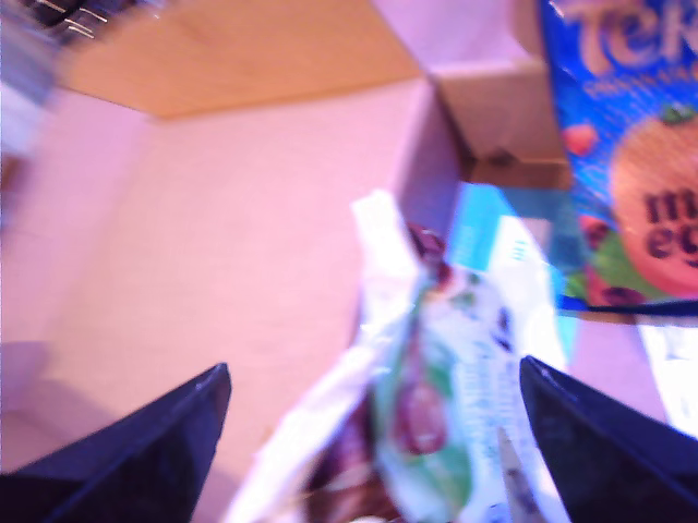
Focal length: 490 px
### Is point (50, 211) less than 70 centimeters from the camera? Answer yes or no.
yes

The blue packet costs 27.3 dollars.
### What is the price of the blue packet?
27.3 dollars

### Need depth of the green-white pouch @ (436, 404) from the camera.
15.7 centimeters

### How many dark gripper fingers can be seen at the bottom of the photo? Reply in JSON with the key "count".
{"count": 2}

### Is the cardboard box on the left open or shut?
Open

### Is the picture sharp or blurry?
Blurry

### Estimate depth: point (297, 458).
13.1 centimeters

